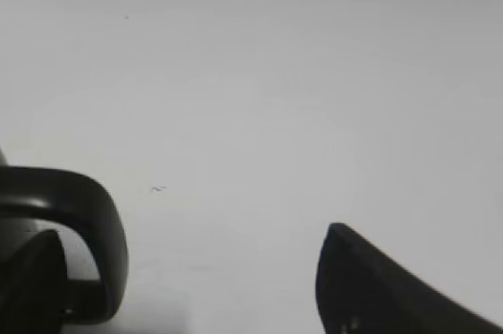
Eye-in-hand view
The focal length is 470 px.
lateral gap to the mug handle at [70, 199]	Left: 0.027 m.
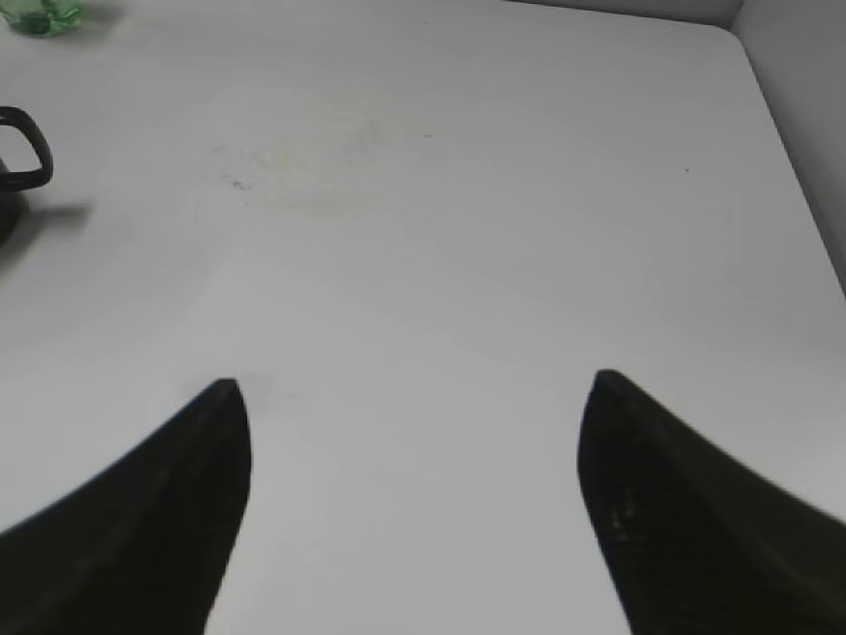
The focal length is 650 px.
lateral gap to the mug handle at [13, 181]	Left: 0.230 m.
